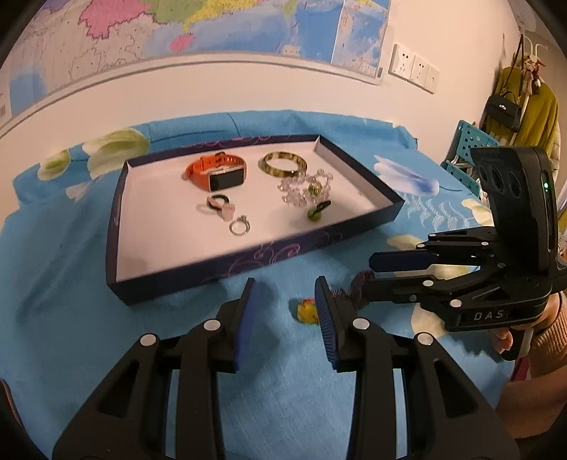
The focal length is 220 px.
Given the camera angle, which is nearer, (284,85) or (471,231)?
(471,231)

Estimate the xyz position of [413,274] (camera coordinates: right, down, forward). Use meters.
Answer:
(0.128, 0.046, 0.188)

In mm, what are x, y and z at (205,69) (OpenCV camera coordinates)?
(-127, -252, 261)

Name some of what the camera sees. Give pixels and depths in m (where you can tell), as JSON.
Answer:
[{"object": "orange watch", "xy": [218, 173], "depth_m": 0.222}, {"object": "silver ring", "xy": [240, 225]}, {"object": "yellow-brown bangle", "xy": [284, 163]}, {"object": "dark-walled tray", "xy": [117, 226], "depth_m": 0.151}]

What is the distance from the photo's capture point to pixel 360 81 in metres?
0.39

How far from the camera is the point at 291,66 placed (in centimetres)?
31.4

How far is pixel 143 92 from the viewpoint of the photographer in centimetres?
23.8

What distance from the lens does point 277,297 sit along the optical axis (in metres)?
0.16

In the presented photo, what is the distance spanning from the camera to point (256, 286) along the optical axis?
117 mm

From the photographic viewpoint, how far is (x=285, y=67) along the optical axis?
0.31m

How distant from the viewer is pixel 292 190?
0.831 feet

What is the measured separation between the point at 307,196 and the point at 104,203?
245 mm

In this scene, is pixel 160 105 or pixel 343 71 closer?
pixel 160 105

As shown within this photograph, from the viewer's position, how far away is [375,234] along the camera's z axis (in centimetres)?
22.6

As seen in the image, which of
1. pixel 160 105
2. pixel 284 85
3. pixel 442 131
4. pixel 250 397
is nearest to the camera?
pixel 250 397

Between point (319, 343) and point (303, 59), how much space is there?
1.403ft

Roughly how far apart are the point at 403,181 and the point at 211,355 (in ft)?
1.23

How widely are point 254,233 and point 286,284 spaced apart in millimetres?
58
